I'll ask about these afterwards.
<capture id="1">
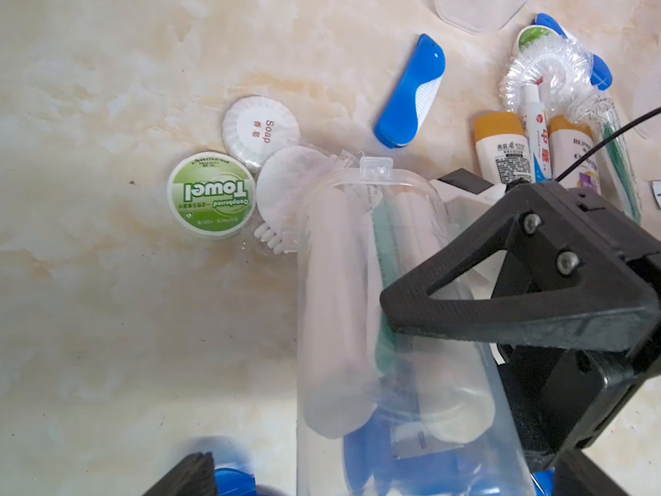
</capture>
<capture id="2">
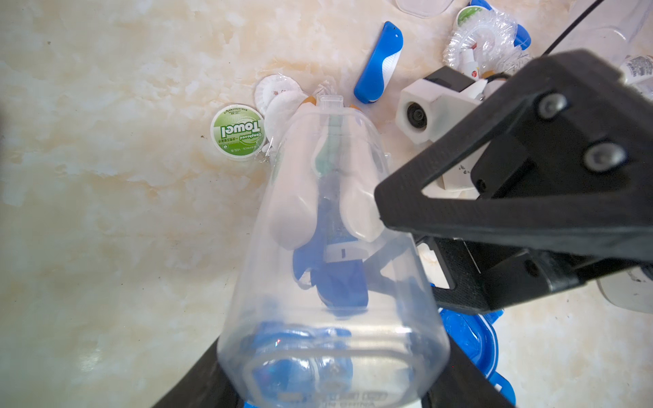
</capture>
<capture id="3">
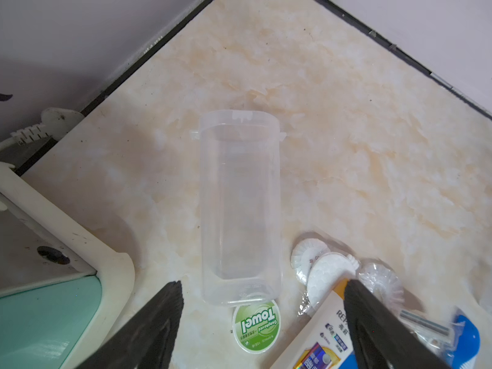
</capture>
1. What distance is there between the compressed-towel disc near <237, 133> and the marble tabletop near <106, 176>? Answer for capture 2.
0.103m
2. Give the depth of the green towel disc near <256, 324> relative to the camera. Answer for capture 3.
Close to 0.193m.
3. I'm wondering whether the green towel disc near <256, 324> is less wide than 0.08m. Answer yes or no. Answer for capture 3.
Yes
